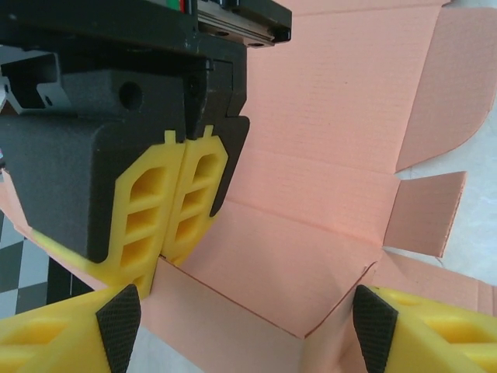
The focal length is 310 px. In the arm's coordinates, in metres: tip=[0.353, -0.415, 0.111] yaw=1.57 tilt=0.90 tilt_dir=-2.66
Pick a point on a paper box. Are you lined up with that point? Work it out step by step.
Paper box: at (380, 85)
Going straight down, the gripper lands at: (246, 302)
Gap right in the picture ~ 0.042 m
Gap up in the picture ~ 0.117 m
Picture right, in the arm's axes = (cos(yaw), sin(yaw)) = (cos(1.57), sin(1.57)) = (0.001, 1.000)
Picture up, in the arm's axes = (-sin(yaw), cos(yaw)) = (-1.000, 0.001)
Move = gap right * picture right + gap up * picture up = 0.042 * (0.001, 1.000) + 0.117 * (-1.000, 0.001) = (-0.117, 0.042) m
Target = tip + move = (0.353, -0.415) + (-0.117, 0.042) = (0.236, -0.373) m
Distance to move = sqrt((-0.117)**2 + 0.042**2) = 0.124 m
Lined up (within 0.02 m)? 0.124 >= 0.02, so no
